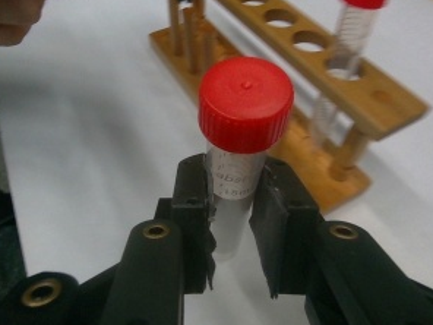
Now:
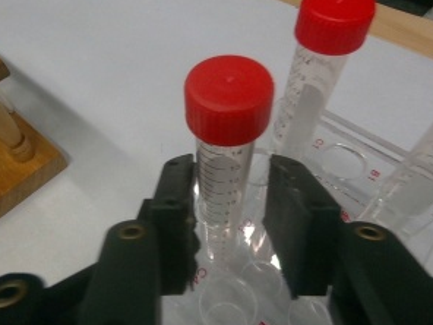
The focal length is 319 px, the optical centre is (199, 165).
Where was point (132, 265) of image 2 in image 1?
on the gripper
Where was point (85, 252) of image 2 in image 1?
hidden
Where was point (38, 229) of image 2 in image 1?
hidden
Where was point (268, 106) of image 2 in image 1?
on the gripper
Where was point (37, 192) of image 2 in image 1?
[338, 210]
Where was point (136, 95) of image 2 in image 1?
[418, 138]
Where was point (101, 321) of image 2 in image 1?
on the gripper
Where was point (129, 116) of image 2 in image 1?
[415, 158]
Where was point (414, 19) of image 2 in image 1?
out of view
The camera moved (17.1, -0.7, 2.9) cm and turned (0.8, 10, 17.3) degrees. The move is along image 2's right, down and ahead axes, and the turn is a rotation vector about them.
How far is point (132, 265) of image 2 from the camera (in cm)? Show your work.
Match in image 1: it moves with the camera, so can't triangulate
Depth by eye ≈ 5.9 cm
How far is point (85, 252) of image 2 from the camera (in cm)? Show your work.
Match in image 1: hidden, so can't triangulate
Depth by eye ≈ 18.3 cm
